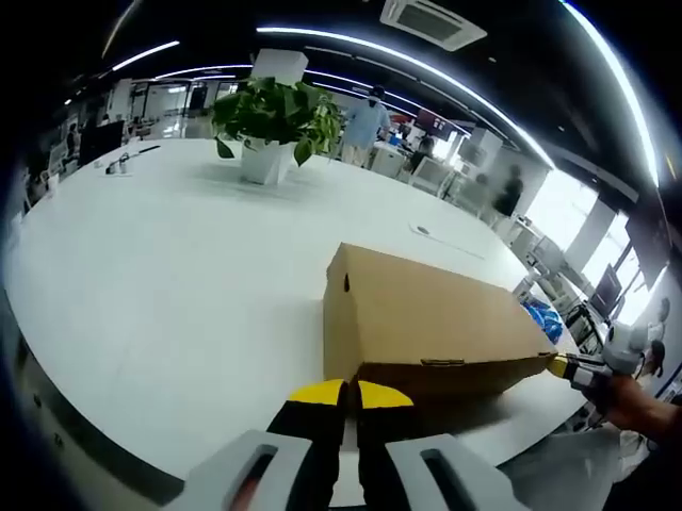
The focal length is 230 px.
From the camera, how far is the white table located at column 161, row 298?
[A] 35.6cm
[B] 108.2cm
[C] 20.4cm
[D] 62.1cm
[C] 20.4cm
From the camera, how far is the potted plant located at column 272, row 122?
[A] 38.0cm
[B] 74.6cm
[A] 38.0cm
From the camera, how far is the brown cardboard shoe box located at column 426, row 325?
[A] 24.3cm
[B] 15.3cm
[B] 15.3cm
From the camera, how far is point column 455, row 162?
[A] 312.9cm
[B] 512.9cm
[A] 312.9cm
From the camera, how far is point column 269, row 361?
[A] 5.0cm
[B] 10.3cm
[C] 21.0cm
[D] 42.9cm
[C] 21.0cm
From the camera, how far is point column 519, row 154?
[A] 374.1cm
[B] 614.6cm
[C] 1659.5cm
[D] 1009.9cm
[A] 374.1cm
